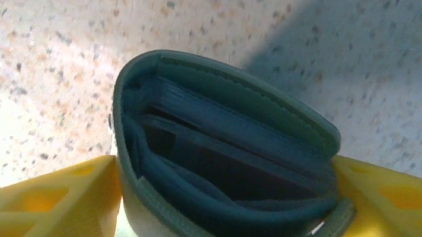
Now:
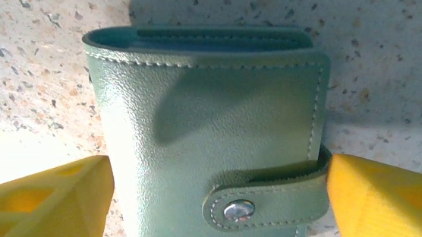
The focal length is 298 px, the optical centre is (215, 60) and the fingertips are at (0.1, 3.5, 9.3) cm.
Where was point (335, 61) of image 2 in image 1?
[297, 45]
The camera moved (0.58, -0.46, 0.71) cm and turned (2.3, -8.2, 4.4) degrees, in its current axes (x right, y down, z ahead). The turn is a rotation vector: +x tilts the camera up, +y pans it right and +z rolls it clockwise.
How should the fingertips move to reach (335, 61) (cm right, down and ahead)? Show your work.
Same point in image 1: (297, 45)
Lens distortion: small
Without the rotation = (297, 45) rotated by (-2.3, 8.2, -4.4) degrees = (344, 48)
Shift in y = 48 - 61 = -13 px
Pixels from centre = 48 - 60 = -12 px
Depth = (focal length * move down - pixels from centre * move ahead) / shift = (298 * (-0.46) - (-12) * 0.71) / (-13) = (-137.08 - (-8.52)) / (-13) = -128.56 / (-13) = 9.9 cm
Right of the camera = (x - centre x) * depth / focal length = (335 - 215) * 9.9 / 298 = 4.0 cm
Down from the camera = (y - centre y) * depth / focal length = (61 - 60) * 9.9 / 298 = 0.0 cm
Offset = (right, down, depth) - fingertips = (4.0, 0.0, 9.9) - (0.1, 3.5, 9.3) = (3.9, -3.5, 0.6) cm
Between the fingers? no
